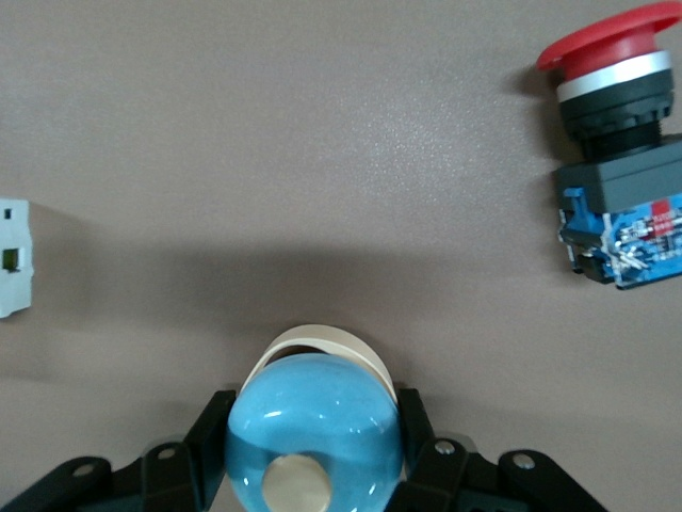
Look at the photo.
By what amount is the point at (547, 354) deeper than the red mushroom-head push button seen at (617, 171)? [cm] Number only.
3.5
Tell me how far into the scene the point at (190, 291) sits, measured from the camera. [cm] Number only.
15.8
What distance is the point at (288, 63) from the camera at? [cm] Number only.
14.7
